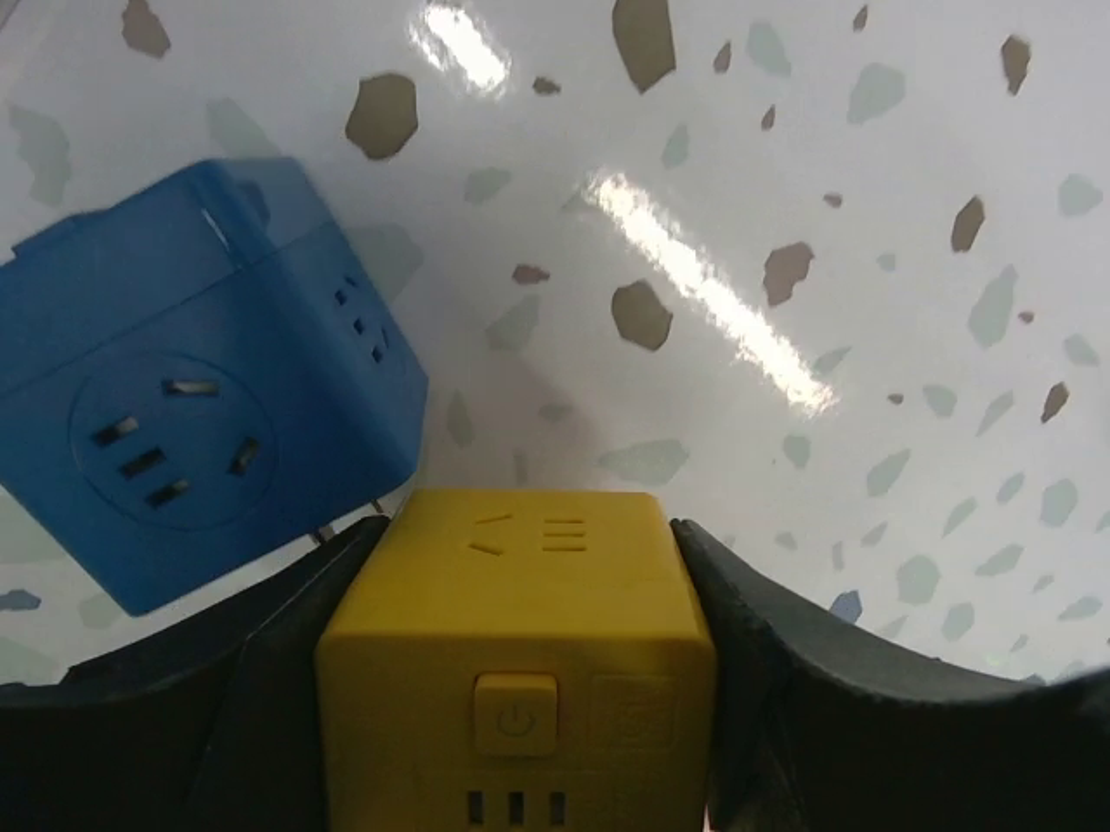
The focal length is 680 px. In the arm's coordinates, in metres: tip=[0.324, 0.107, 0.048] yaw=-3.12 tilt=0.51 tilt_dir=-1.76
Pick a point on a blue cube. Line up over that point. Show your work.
Blue cube: at (214, 385)
Spot straight below the gripper: (528, 533)
Offset right in the image ≈ -0.051 m
Offset up in the image ≈ 0.041 m
Image right, in the arm's axes = (cos(yaw), sin(yaw)) = (cos(-3.12), sin(-3.12)) = (-1.000, -0.022)
Image up, in the arm's axes = (-sin(yaw), cos(yaw)) = (0.022, -1.000)
Move = offset right × image right + offset up × image up = -0.051 × (-1.000, -0.022) + 0.041 × (0.022, -1.000) = (0.052, -0.040) m
Target = tip + move = (0.324, 0.107) + (0.052, -0.040) = (0.376, 0.067) m
Length of the move = √(0.052² + (-0.040)²) = 0.066 m
Lined up to begin with (within 0.02 m)? 0.066 ≥ 0.02, so no
